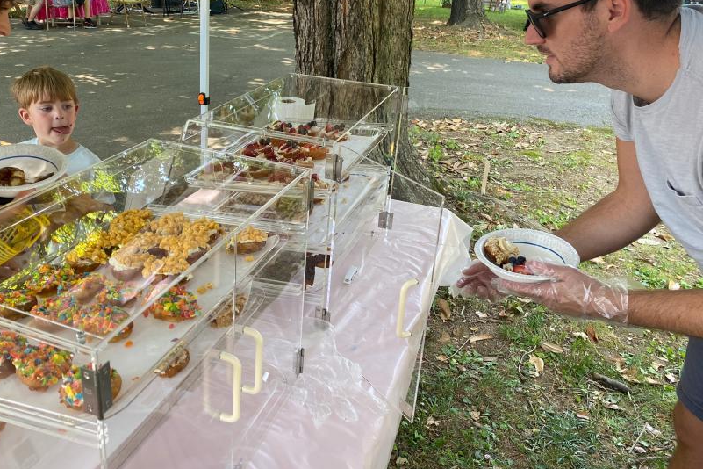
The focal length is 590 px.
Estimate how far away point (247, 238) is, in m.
1.614
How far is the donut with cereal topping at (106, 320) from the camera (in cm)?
122.6
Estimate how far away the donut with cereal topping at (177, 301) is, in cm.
138.4
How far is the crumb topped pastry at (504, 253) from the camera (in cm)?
177.1
